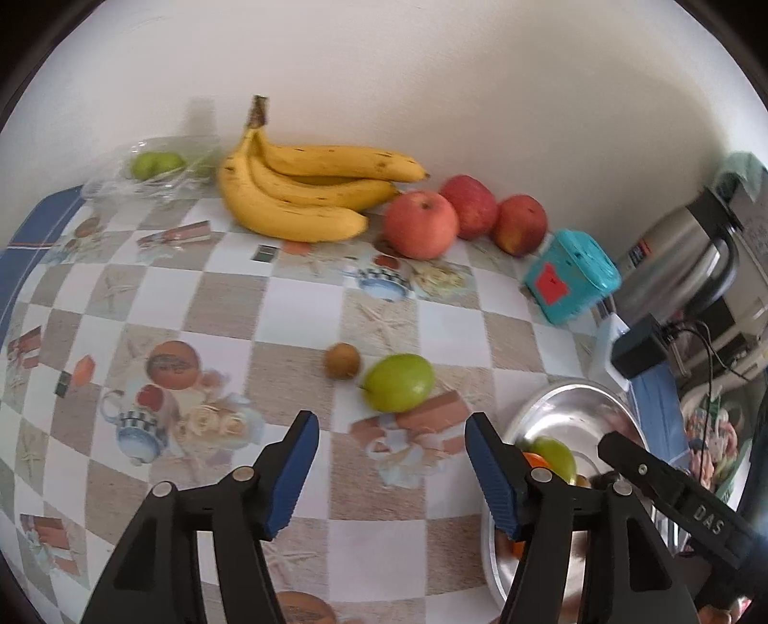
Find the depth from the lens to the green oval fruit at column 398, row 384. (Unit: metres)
0.184 metres.
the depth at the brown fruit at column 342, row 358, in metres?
0.195 metres.
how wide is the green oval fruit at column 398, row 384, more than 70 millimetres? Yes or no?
No.
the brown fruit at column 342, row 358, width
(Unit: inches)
1.0 inches.
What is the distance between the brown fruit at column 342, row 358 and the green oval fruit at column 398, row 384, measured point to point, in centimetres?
4.2 centimetres.
